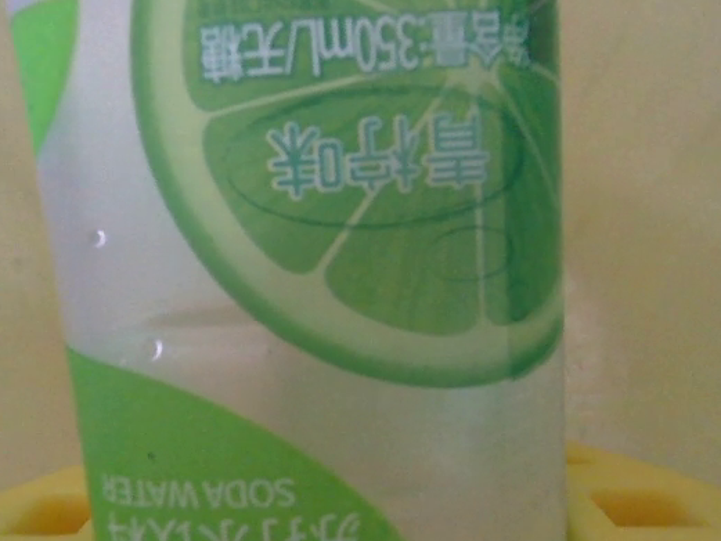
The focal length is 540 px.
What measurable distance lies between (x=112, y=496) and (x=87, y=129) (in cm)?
3.7

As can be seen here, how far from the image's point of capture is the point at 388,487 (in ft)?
0.183

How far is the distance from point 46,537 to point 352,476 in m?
0.036

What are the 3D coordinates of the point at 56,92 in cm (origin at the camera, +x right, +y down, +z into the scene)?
(-3.1, -1.8, 5.3)

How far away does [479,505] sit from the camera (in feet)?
0.186

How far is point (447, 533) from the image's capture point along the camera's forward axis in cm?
5.6

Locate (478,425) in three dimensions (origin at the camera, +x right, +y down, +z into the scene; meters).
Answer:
(0.012, 0.016, 0.057)

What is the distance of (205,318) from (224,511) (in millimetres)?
19

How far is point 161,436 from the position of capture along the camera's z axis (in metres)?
0.053

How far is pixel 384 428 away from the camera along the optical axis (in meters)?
0.056

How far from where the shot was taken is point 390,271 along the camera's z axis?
0.059 metres

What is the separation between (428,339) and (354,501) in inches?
0.72

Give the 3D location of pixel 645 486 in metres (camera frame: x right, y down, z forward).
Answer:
(0.037, 0.028, 0.072)

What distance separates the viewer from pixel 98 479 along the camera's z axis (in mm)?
55

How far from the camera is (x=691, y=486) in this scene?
0.071 meters

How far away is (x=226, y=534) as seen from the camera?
5.4cm
